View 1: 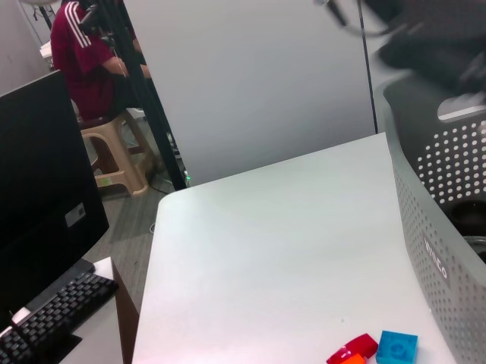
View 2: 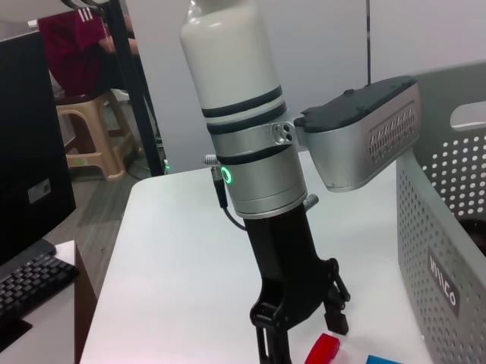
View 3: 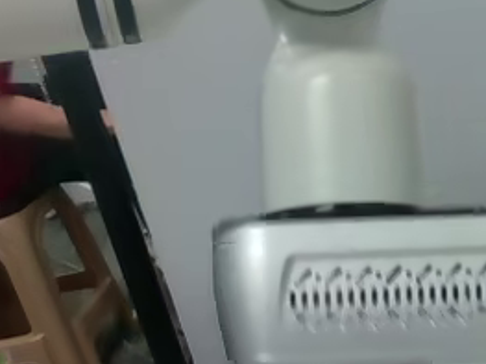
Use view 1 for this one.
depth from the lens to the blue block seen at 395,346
0.41 m.
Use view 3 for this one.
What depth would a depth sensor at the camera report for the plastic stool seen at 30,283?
2.43 m.
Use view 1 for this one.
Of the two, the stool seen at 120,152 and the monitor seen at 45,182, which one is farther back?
The stool.
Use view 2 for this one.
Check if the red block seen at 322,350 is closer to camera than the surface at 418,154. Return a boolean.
True
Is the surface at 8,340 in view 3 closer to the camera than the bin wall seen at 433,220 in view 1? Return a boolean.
False
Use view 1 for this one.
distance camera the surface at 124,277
1.87 m.
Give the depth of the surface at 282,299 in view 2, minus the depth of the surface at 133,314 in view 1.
-0.69 m.
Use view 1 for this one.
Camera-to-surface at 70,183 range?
0.87 m.
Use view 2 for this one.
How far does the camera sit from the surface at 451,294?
0.30 m.
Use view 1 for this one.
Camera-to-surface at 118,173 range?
2.43 m.
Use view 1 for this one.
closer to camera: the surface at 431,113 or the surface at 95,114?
The surface at 431,113.
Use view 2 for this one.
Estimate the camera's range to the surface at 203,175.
0.72 m.
